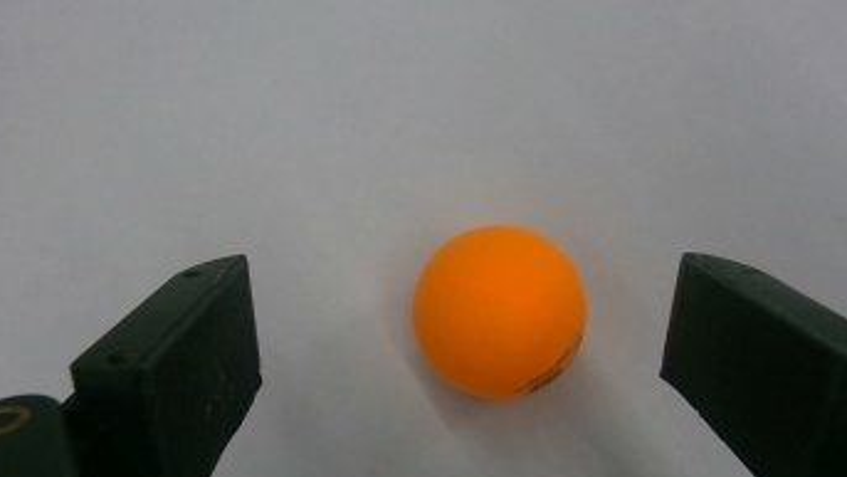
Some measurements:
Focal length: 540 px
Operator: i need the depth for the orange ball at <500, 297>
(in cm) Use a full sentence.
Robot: Looking through the camera, the orange ball at <500, 297> is about 11.4 centimetres away.
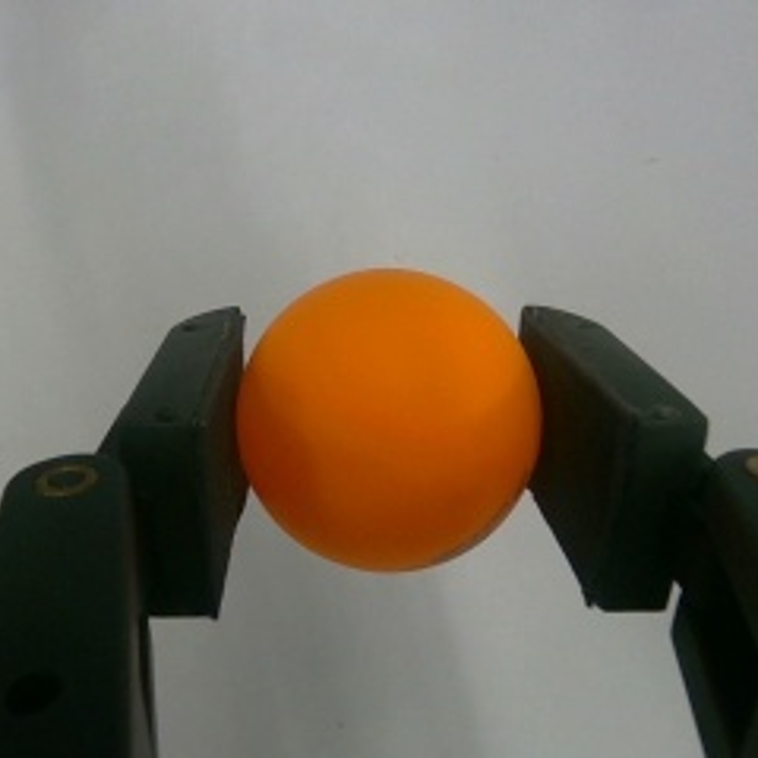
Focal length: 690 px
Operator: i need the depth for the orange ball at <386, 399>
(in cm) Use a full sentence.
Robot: Looking through the camera, the orange ball at <386, 399> is about 8.8 centimetres away.
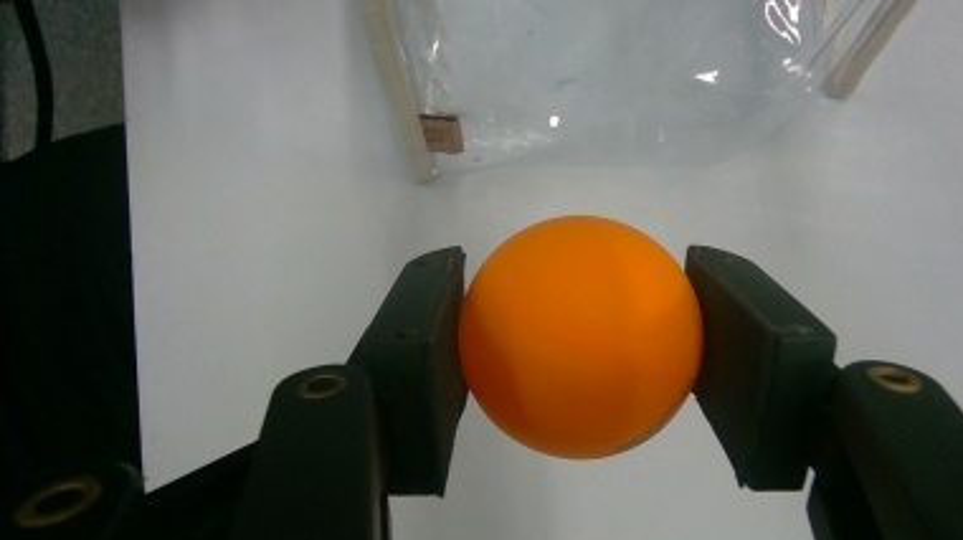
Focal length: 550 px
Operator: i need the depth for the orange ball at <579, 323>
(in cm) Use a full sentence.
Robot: Looking through the camera, the orange ball at <579, 323> is about 8.7 centimetres away.
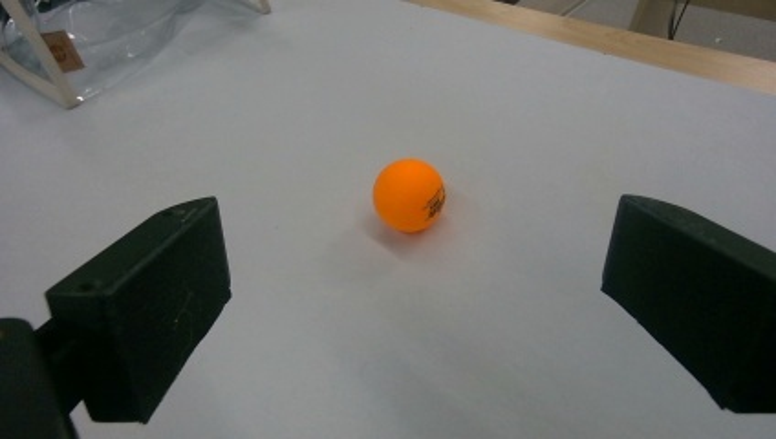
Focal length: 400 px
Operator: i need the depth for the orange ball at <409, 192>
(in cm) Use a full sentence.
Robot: Looking through the camera, the orange ball at <409, 192> is about 20.6 centimetres away.
